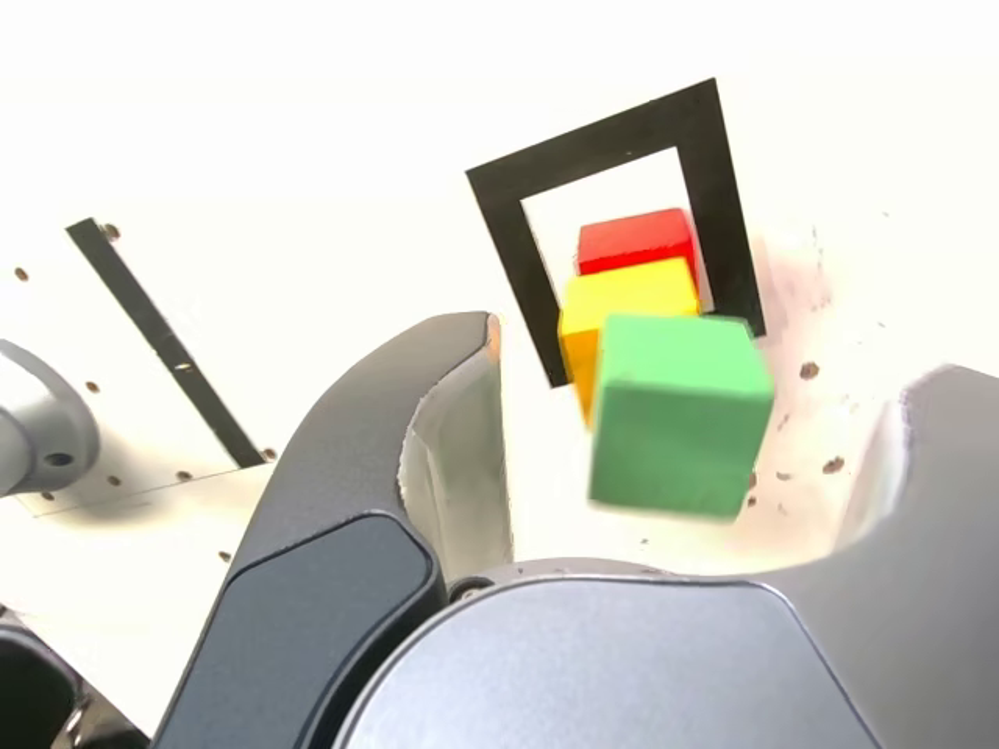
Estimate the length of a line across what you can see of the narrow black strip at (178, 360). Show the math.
Physical size ≈ 14.8 cm
Edge pixels: (78, 224), (254, 464)
Size in the image = √((254 - 78)² + (464 - 224)²) = 298 px
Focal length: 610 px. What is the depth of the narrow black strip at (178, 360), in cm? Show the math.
Distance from the camera = focal length · physical size / size in the image = 610 · 14.8 / 298 = 30.3 cm
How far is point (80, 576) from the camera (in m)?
0.433
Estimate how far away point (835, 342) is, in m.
0.255
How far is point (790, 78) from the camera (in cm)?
20.9
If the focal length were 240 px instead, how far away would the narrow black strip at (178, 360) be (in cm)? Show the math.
Distance from the camera = focal length · physical size / size in the image = 240 · 14.8 / 298 = 11.9 cm
